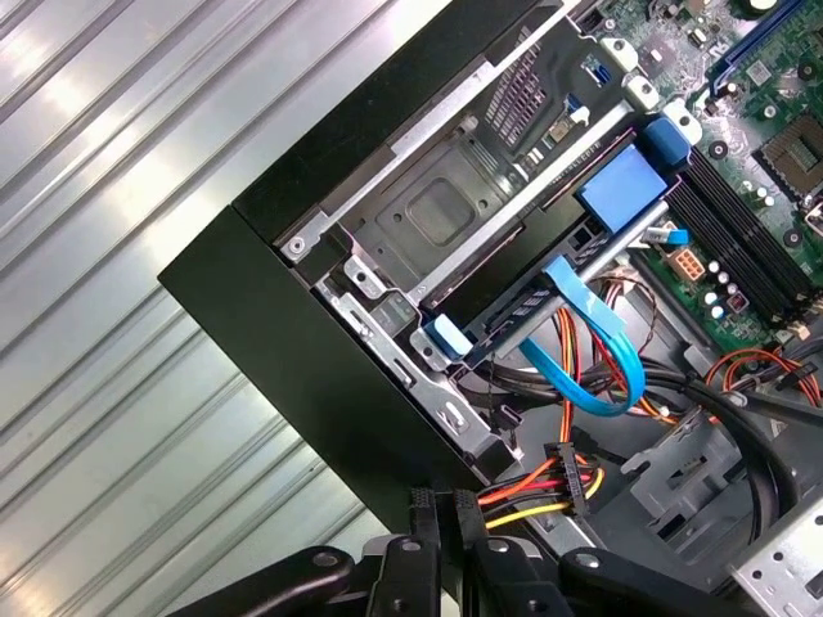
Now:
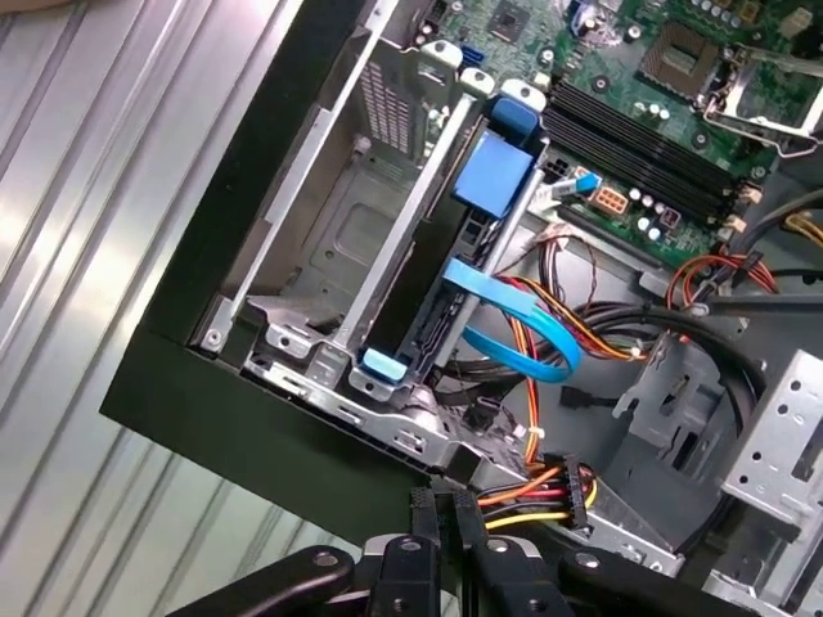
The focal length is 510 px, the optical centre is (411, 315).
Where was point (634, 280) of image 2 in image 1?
[678, 350]
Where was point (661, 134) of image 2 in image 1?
[758, 219]
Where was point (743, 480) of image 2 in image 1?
[757, 575]
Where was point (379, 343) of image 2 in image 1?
[452, 313]
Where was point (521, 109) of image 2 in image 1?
[677, 135]
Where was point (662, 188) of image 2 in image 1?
[741, 271]
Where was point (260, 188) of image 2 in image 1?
[400, 115]
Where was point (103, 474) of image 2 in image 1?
[99, 349]
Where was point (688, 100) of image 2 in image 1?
[796, 197]
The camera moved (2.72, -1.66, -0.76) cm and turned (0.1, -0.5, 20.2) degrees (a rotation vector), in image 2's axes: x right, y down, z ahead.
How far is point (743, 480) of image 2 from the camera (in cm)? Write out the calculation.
Match in image 1: (757, 575)
Lens distortion: small
Corrected for the turn = (757, 575) rotated by (-0.1, 0.5, -20.2) degrees = (833, 441)
Disparity in x = 833 - 743 = 90 px
Pixels from centre = 833 - 411 = 422 px
Depth = (focal length * move right - pixels from centre * move ahead) / disparity = (510 * 2.72 - 422 * (-0.76)) / 90 = (1387.2 - (-320.72)) / 90 = 1707.92 / 90 = 19.0 cm
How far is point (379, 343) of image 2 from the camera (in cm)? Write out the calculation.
Match in image 1: (452, 313)
Lens distortion: small
Corrected for the turn = (452, 313) rotated by (-0.1, 0.5, -20.2) degrees = (453, 299)
Disparity in x = 453 - 379 = 74 px
Pixels from centre = 453 - 411 = 42 px
Depth = (focal length * move right - pixels from centre * move ahead) / disparity = (510 * 2.72 - 42 * (-0.76)) / 74 = (1387.2 - (-31.92)) / 74 = 1419.12 / 74 = 19.2 cm
